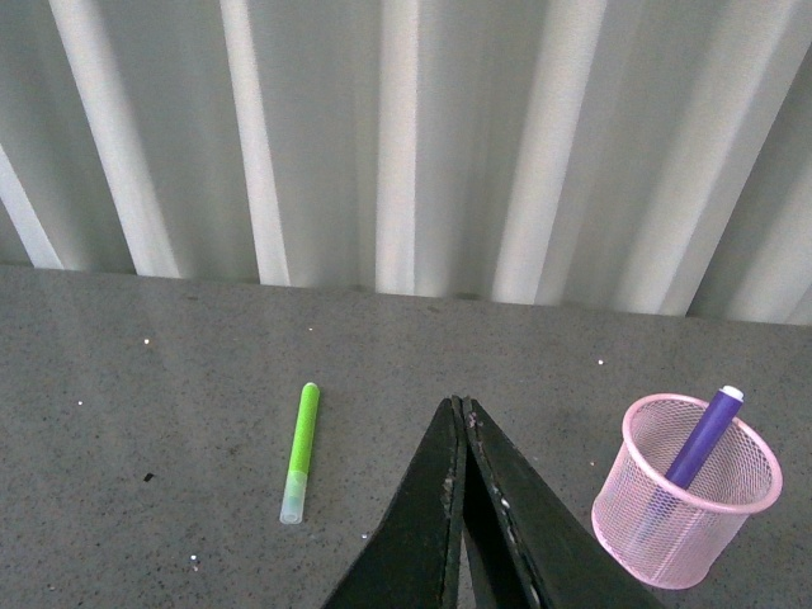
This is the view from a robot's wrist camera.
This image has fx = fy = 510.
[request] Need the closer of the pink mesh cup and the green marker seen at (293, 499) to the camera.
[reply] the pink mesh cup
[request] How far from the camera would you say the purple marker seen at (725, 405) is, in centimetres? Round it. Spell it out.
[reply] thirty-two centimetres
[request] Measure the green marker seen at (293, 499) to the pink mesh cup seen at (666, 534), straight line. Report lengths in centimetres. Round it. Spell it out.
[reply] twenty-five centimetres
